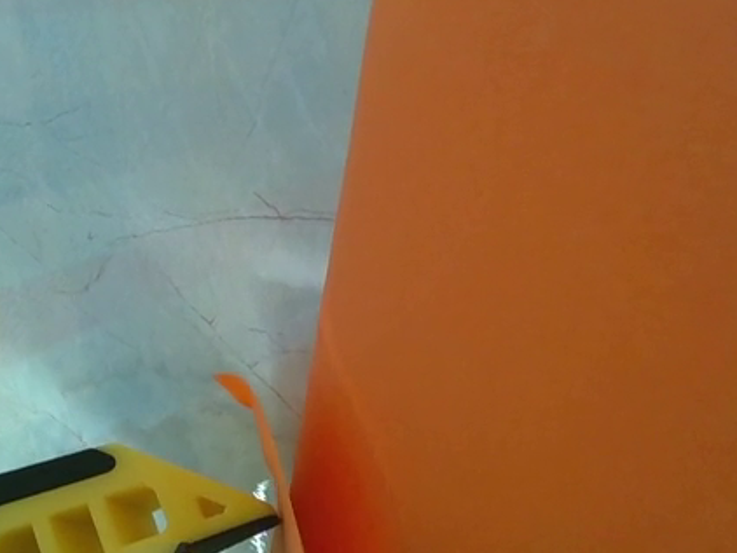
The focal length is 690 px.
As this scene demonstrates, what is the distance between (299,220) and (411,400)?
0.131 ft

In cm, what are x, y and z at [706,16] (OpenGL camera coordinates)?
(3.5, 2.7, -7.6)

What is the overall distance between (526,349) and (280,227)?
0.057 meters

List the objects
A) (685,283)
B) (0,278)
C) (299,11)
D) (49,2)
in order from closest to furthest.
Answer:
(685,283)
(299,11)
(49,2)
(0,278)

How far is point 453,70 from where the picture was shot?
0.094 metres

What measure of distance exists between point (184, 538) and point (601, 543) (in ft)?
0.254

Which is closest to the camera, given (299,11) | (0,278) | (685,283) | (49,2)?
(685,283)

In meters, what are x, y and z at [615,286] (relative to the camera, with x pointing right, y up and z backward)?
(0.029, -0.001, -0.084)

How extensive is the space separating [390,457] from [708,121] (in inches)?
2.67

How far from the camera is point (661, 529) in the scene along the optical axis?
0.085m

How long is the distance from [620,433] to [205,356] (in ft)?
0.340

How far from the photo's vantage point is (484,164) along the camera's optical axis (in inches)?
3.63

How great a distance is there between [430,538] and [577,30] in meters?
0.077

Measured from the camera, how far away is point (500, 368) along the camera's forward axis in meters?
0.096

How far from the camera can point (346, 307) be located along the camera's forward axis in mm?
119

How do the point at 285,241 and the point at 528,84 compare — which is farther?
the point at 285,241

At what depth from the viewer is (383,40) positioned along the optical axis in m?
0.103

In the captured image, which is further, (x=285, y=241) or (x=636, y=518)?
(x=285, y=241)

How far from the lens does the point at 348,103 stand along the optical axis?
0.112 meters

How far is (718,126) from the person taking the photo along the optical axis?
0.077 metres

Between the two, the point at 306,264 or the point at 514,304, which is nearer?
the point at 514,304

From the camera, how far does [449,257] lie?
0.099 meters

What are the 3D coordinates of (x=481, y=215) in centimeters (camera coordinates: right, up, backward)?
(1.5, 0.8, -9.4)
